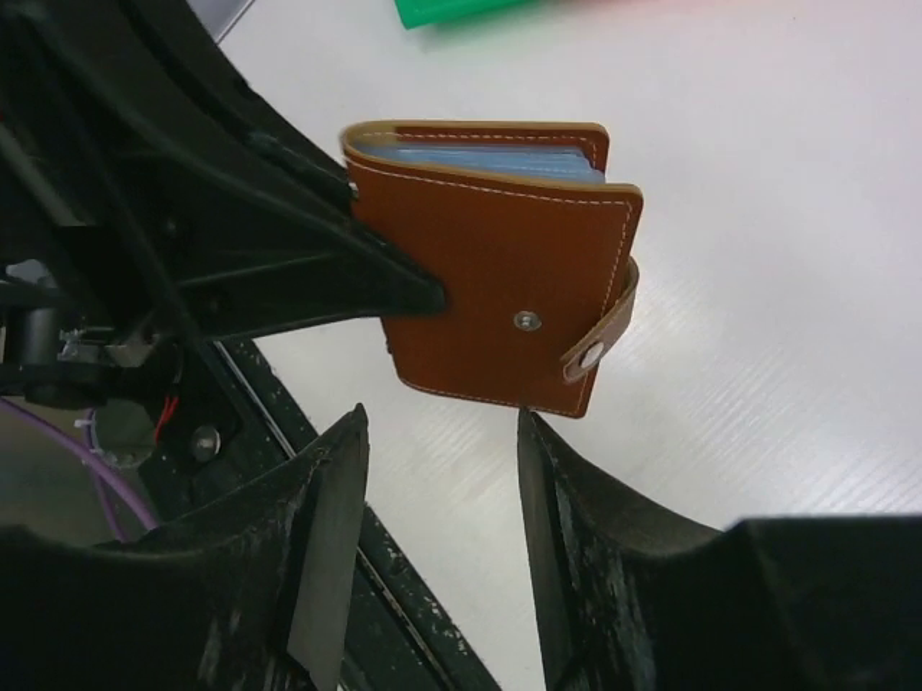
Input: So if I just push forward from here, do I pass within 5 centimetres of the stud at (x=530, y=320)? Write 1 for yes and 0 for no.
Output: 1
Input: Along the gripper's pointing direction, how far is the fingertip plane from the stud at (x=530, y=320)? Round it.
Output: Roughly 4 centimetres
